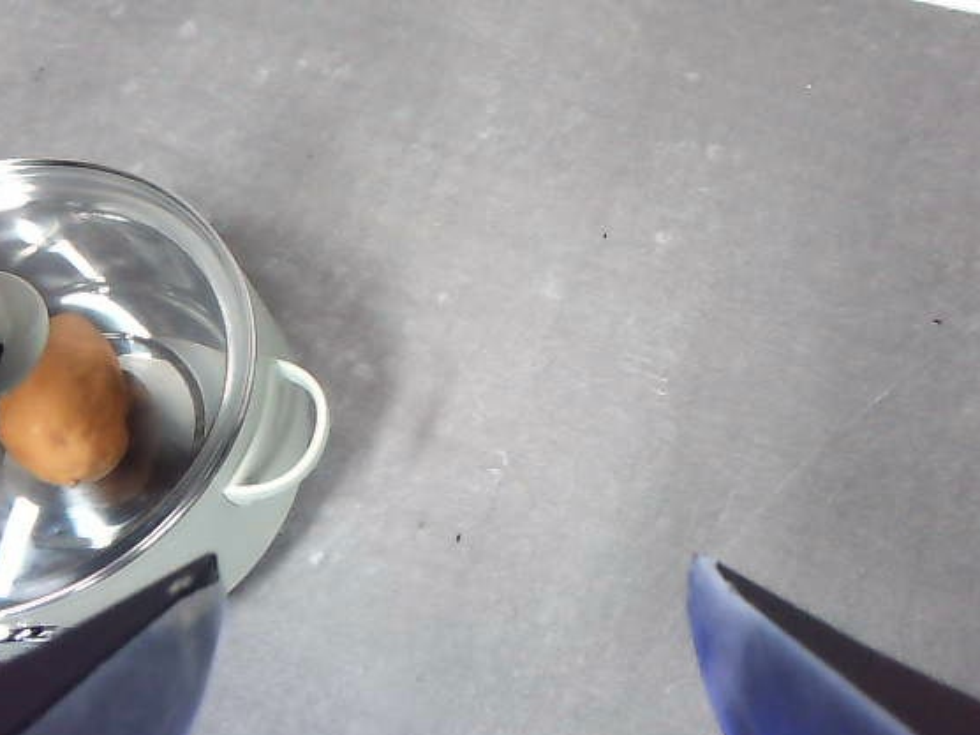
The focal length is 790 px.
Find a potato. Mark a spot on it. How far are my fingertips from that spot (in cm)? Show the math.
Where the fingertips would meet: pixel (457, 574), depth: about 13.4 cm
Potato: pixel (64, 408), depth: about 40.4 cm
Ahead = object depth - fingertip depth = 40.4 - 13.4 = 27.0 cm
Right of the fingertips: about -19.9 cm
Down from the fingertips: about -3.2 cm
Straight-line distance = sqrt(ahead^2 + right^2 + down^2) = sqrt(27.0^2 + (-19.9)^2 + (-3.2)^2) = 33.7 cm
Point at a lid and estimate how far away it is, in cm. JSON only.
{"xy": [145, 265], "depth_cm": 43.8}
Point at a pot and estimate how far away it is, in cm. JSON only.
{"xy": [277, 462], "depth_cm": 39.8}
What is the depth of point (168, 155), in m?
0.586
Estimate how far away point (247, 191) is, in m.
0.573
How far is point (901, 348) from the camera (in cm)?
51.7
